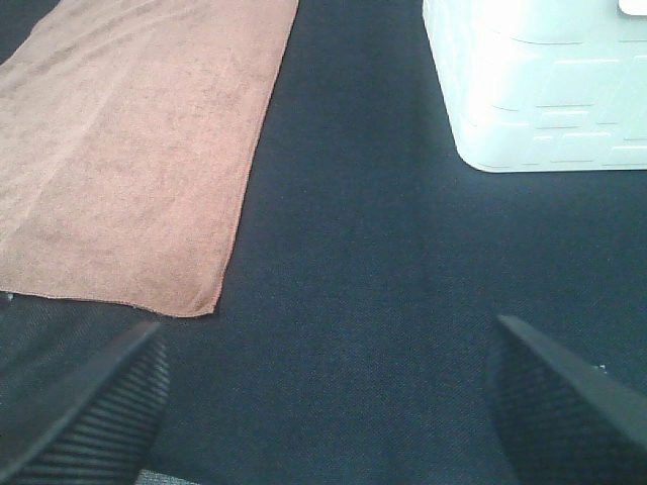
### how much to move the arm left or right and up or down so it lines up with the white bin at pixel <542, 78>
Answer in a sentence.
The lateral and vertical move bringing the gripper in line with the white bin at pixel <542, 78> is 0.174 meters to the right and 0.038 meters up.

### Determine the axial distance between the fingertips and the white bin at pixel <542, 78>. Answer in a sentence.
Measured along the approach axis, the fingertips are short of the white bin at pixel <542, 78> by 0.300 meters.

